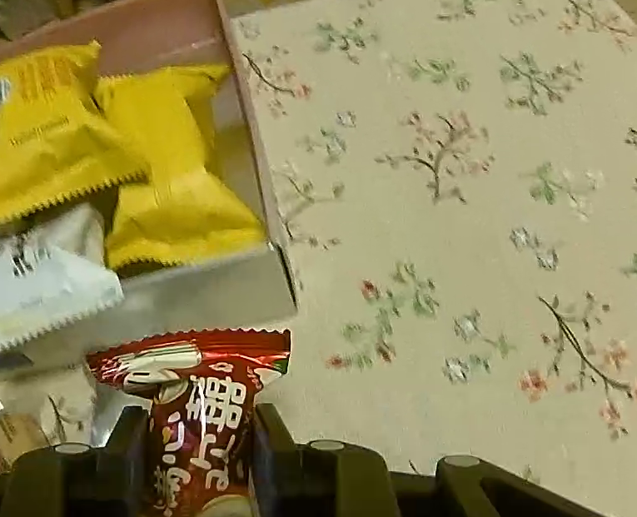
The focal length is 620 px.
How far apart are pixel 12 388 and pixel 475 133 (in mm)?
240

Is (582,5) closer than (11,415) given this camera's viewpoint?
No

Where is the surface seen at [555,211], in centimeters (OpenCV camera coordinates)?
(10.4, -2.1, 25.5)

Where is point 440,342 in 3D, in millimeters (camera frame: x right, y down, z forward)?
(47, 31, 230)

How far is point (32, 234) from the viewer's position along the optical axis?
0.721 ft

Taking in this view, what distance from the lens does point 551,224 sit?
9.90 inches

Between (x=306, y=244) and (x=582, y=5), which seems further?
(x=582, y=5)

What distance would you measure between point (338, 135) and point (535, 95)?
0.104m

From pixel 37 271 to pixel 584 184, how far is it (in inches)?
9.08

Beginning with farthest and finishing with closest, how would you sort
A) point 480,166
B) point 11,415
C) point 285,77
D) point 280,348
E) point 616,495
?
point 285,77 > point 480,166 > point 11,415 > point 616,495 > point 280,348

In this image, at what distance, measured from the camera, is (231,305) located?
0.751 ft

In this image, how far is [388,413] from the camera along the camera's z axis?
0.713 feet

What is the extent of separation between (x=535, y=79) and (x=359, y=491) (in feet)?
0.895

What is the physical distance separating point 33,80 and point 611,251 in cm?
25.4

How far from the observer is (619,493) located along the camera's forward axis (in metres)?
0.188

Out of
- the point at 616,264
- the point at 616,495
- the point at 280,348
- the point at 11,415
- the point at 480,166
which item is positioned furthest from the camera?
the point at 480,166

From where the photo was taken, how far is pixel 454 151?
28.1 cm

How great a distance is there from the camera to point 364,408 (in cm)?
22.0

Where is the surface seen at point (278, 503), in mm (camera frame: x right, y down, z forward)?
(-6, 40, 96)

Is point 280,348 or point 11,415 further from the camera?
point 11,415

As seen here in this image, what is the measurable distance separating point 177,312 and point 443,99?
0.560ft

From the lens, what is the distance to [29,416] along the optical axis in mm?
217

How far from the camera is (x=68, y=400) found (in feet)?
0.764
